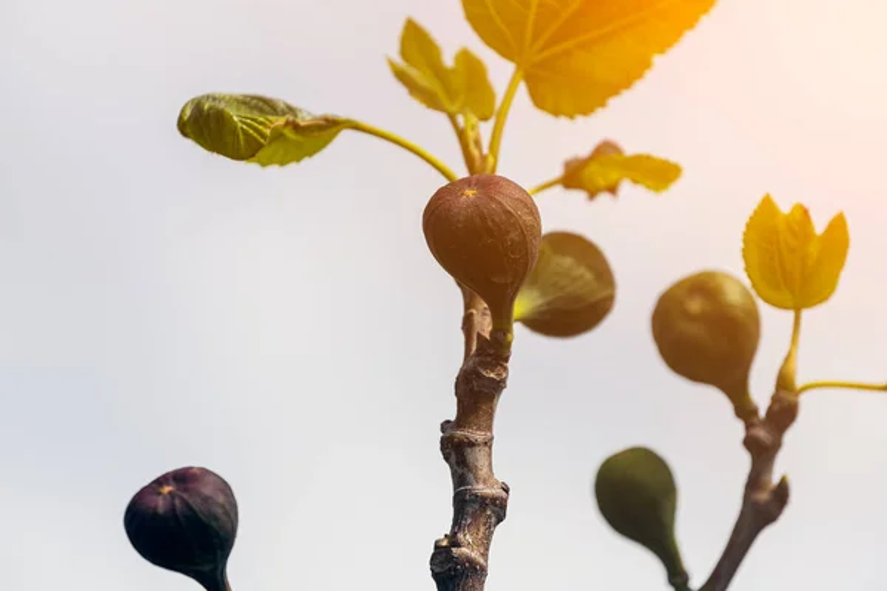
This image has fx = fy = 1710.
I want to know how far the unfurling leaf at [256, 127] is from the camera.
0.596 meters
Estimate depth: the spot at pixel [173, 492].
0.571 meters
Can you estimate how far the ripening fig at [485, 238] is from the unfurling leaf at [256, 127]?
0.098 meters
camera to the spot at pixel [574, 53] distance pls
0.649 meters
